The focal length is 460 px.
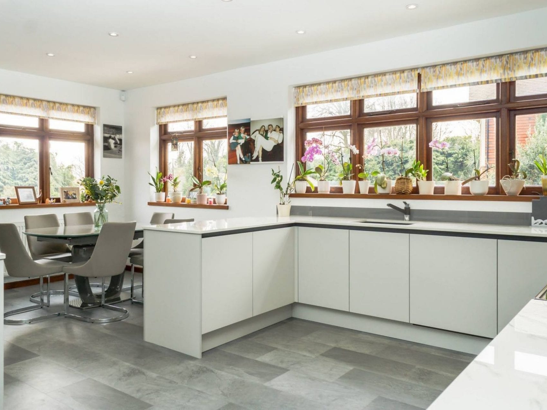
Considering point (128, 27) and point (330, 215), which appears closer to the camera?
point (128, 27)

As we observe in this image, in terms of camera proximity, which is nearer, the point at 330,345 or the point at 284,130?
the point at 330,345

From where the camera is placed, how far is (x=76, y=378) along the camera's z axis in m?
2.87

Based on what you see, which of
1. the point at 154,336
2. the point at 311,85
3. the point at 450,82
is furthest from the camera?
the point at 311,85

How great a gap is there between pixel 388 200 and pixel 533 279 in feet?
5.48

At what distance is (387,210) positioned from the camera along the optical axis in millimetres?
4574

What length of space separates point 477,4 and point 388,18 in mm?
690

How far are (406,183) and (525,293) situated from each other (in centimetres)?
160

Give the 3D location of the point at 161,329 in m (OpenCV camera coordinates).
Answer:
(-0.86, 0.96, 3.49)

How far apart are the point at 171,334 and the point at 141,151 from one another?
3977 millimetres

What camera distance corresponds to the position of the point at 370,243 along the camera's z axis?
3823mm

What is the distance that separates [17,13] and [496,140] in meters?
4.31

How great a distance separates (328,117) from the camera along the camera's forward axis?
5.17m

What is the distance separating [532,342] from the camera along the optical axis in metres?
1.01

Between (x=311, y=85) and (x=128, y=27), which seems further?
(x=311, y=85)

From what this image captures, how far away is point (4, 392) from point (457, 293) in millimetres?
3088

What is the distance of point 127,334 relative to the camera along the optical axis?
3.79 metres

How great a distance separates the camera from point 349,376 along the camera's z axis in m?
2.98

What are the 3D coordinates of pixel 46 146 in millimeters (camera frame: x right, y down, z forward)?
(-3108, -801, 6126)

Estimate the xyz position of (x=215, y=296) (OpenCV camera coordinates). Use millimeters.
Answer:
(-428, 678, 3372)

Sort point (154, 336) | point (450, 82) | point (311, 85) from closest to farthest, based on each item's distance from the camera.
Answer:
1. point (154, 336)
2. point (450, 82)
3. point (311, 85)

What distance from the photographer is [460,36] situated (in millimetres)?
4177

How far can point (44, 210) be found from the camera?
6.03 metres
